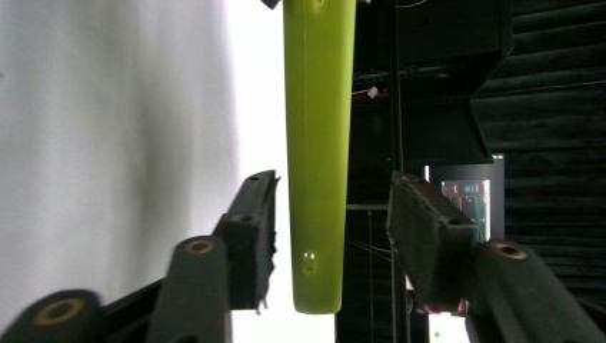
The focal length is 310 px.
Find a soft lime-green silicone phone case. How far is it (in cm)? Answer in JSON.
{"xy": [319, 19], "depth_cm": 7.3}
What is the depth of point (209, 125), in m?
0.170
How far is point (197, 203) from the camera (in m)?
0.159
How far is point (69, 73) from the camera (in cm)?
9.9
